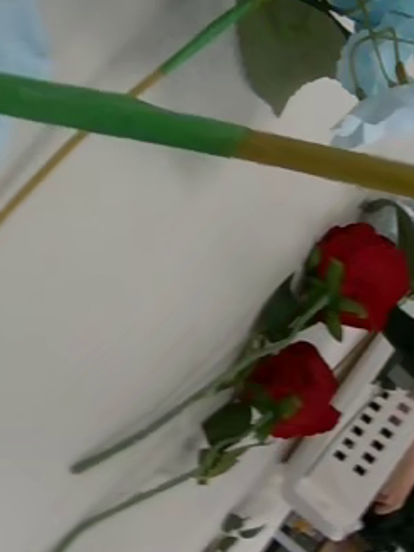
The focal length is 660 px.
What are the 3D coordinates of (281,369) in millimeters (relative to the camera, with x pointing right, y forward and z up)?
(64, 562, -80)

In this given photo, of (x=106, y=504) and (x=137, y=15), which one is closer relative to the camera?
(x=137, y=15)

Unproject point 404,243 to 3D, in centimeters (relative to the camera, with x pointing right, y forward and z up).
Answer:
(16.8, 55.8, 2.8)

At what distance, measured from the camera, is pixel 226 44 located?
29.4 cm

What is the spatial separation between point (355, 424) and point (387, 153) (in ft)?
2.085

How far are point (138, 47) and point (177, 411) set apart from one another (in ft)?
0.955

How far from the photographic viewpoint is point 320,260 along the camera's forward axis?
521 millimetres

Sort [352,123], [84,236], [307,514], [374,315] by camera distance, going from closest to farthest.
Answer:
[352,123], [84,236], [374,315], [307,514]

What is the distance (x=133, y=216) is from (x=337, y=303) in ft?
0.844

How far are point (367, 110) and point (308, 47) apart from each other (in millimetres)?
98

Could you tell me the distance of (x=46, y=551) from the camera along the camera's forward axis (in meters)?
0.432

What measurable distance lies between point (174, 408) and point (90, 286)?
18.9 cm

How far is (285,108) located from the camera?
1.205 ft

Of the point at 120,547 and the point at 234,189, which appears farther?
the point at 120,547

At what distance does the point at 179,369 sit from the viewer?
442 mm

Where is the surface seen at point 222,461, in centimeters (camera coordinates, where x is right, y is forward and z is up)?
(1.4, 54.7, -15.6)

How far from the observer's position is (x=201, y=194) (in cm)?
34.5

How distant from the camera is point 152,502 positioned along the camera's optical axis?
1.800ft

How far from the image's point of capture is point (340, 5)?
0.262 meters

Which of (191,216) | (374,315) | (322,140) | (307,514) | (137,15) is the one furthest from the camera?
(307,514)

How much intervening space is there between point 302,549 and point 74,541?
8.954 feet

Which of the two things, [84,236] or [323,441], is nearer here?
[84,236]

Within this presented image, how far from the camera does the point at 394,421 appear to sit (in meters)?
1.060
